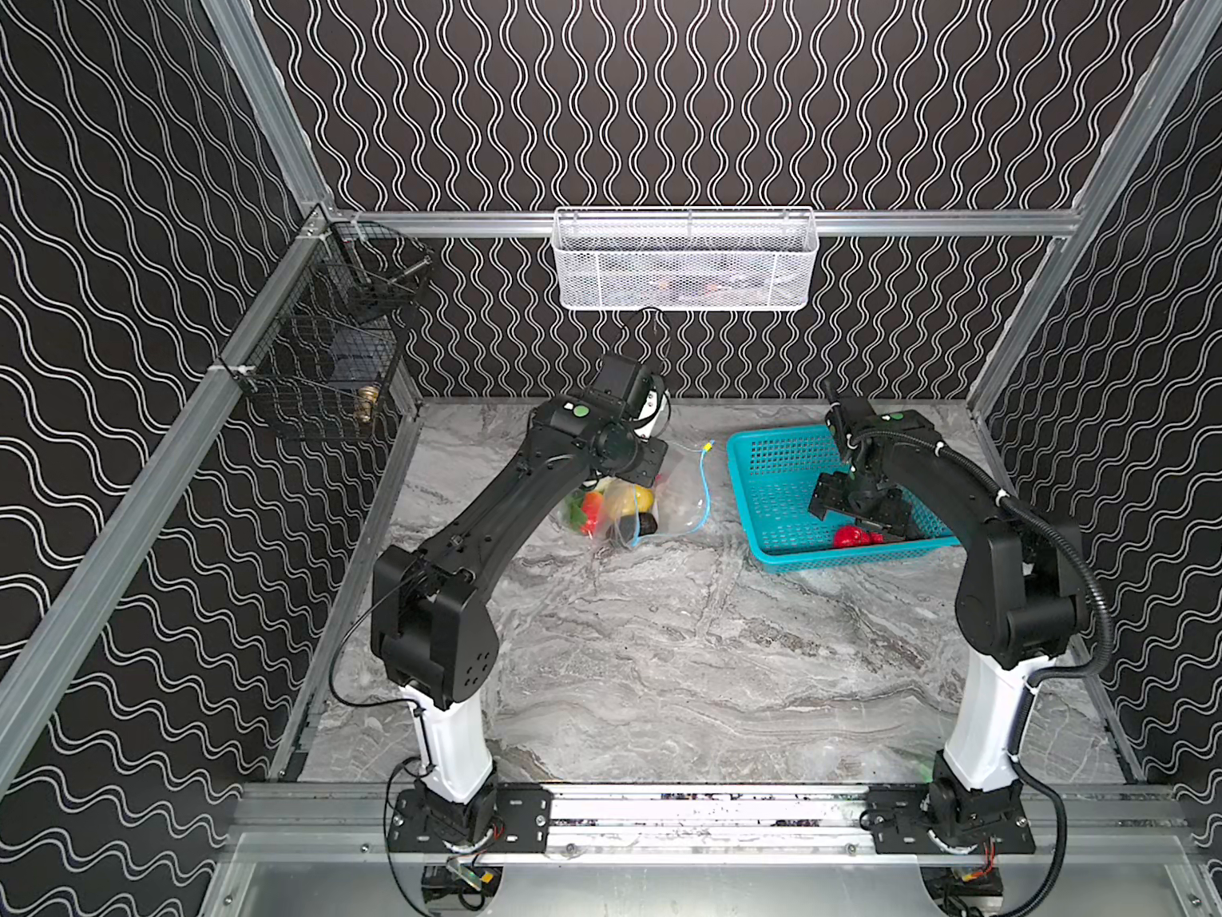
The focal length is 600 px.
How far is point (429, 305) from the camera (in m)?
1.092
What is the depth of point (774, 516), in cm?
106.0
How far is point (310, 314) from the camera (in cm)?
93.6
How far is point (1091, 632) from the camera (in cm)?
94.3
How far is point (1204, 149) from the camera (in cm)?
74.0
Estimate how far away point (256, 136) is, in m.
0.812
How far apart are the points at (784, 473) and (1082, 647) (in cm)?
54.9
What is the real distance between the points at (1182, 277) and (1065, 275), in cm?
23.8
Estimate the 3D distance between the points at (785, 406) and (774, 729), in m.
0.638
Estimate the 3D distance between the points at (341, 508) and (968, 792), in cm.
100.8
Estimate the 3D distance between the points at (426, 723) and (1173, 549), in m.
0.911
